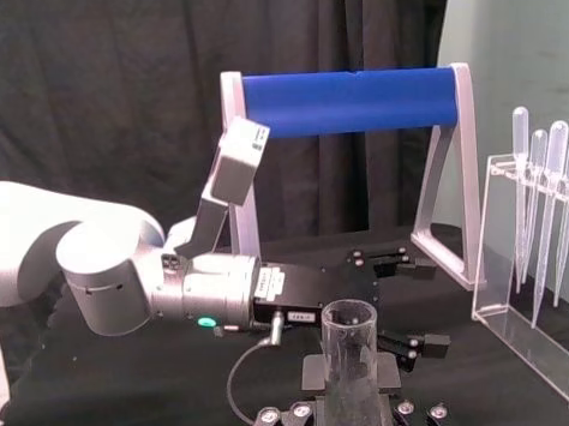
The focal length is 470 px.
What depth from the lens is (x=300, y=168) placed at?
1.10m

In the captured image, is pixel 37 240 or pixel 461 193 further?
pixel 461 193

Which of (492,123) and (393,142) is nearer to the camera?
(393,142)

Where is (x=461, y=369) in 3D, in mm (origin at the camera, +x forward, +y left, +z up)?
(454, -174, -154)

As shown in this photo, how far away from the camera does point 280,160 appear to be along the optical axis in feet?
3.65

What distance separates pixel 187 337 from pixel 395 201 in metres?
0.52

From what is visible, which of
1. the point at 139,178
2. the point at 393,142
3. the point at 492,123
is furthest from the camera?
the point at 139,178

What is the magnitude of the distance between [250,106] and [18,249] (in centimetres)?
26.1

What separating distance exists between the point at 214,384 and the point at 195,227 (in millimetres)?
205

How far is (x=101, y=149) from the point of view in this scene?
1.22 metres

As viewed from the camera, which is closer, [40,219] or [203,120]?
[40,219]

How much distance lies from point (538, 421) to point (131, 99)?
3.565 feet

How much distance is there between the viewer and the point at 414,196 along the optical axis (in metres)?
0.91

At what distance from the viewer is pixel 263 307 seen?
14.52 inches

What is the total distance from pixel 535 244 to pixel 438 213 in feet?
1.14

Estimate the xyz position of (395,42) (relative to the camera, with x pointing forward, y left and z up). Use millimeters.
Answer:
(825, -199, 305)

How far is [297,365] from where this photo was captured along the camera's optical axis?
0.48 meters

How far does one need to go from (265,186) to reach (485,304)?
697 mm

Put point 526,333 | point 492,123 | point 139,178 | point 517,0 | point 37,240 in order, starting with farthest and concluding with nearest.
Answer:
point 139,178, point 492,123, point 517,0, point 526,333, point 37,240

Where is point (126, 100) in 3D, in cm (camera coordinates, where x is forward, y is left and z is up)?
(117.9, 38.3, 27.6)

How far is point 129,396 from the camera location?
45.8cm

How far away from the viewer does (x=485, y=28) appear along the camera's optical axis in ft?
3.64

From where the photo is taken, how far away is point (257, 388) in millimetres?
455
